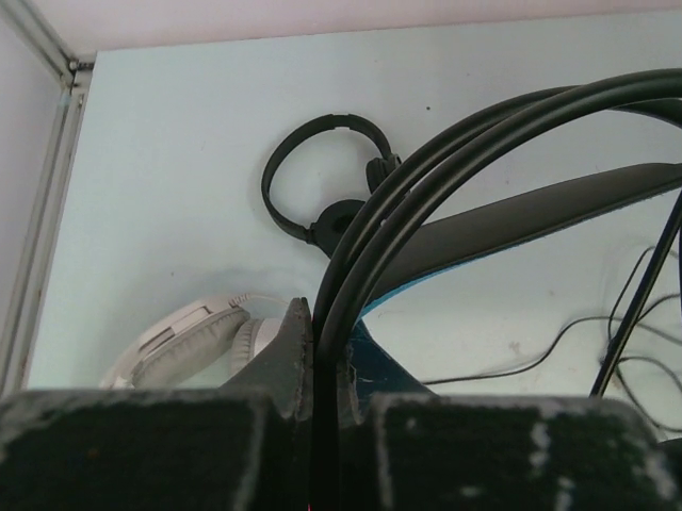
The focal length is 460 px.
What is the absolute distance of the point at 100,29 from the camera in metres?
0.61

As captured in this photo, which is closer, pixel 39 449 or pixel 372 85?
pixel 39 449

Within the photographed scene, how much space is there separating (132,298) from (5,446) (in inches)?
19.96

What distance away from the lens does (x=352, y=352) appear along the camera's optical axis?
0.10 metres

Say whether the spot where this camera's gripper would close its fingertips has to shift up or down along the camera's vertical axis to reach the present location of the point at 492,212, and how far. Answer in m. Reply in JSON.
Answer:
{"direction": "up", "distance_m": 0.029}

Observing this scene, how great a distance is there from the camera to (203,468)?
3.2 cm

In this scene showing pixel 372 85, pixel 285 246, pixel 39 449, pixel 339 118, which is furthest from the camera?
pixel 372 85

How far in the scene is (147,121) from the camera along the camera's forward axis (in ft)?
1.91

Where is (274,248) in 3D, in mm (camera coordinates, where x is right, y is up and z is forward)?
(-74, 8, 507)

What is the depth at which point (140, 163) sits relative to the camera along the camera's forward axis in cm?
55.9

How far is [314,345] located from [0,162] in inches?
23.73

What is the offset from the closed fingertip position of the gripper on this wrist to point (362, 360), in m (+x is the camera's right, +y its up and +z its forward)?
(0.009, -0.004, -0.054)

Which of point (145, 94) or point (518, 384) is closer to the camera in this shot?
point (518, 384)

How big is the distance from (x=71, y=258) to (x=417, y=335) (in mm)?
396

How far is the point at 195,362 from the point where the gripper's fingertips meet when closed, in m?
0.27

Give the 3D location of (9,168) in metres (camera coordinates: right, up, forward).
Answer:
(-0.407, 0.107, 0.551)

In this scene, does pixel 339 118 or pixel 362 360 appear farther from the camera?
pixel 339 118

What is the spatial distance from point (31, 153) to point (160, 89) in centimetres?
18.7

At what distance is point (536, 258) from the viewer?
19.29 inches

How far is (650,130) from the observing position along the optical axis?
0.54m

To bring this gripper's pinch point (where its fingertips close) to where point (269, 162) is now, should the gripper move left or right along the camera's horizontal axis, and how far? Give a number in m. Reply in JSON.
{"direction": "left", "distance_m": 0.078}

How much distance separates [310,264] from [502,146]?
16.01 inches

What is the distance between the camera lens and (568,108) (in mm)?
99

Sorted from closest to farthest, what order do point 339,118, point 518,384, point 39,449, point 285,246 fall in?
1. point 39,449
2. point 518,384
3. point 285,246
4. point 339,118

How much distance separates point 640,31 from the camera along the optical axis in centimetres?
59.7

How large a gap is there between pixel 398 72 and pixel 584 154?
248 millimetres

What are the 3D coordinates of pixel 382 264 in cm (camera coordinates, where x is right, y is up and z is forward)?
(0.9, -0.2, 10.0)
